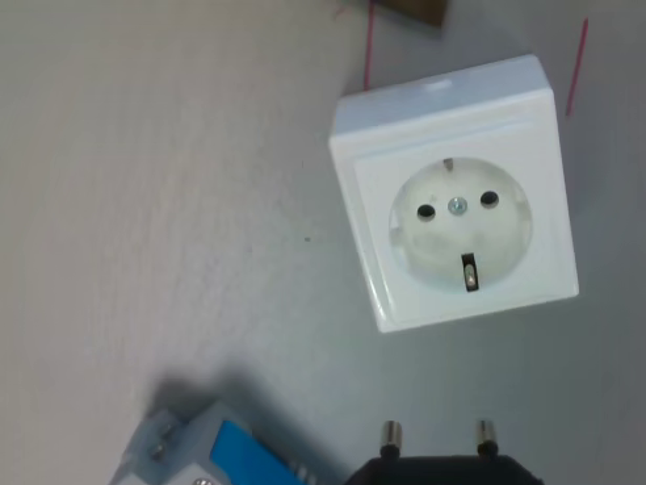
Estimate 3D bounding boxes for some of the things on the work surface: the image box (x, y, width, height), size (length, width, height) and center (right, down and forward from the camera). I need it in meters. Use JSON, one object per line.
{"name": "white power socket", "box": [331, 55, 247, 276], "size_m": [0.062, 0.059, 0.052], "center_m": [0.040, -0.017, 0.242]}

